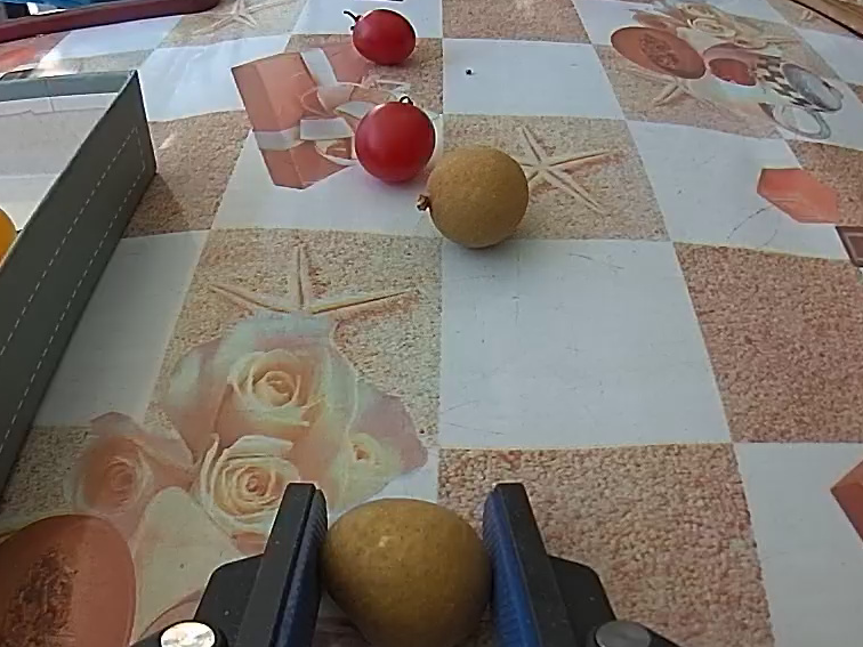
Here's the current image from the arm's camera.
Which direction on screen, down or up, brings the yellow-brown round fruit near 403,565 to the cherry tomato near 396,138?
up
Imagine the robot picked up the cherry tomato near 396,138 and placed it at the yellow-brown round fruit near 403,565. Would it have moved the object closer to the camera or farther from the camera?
closer
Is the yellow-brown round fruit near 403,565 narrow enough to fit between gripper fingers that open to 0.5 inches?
Nope
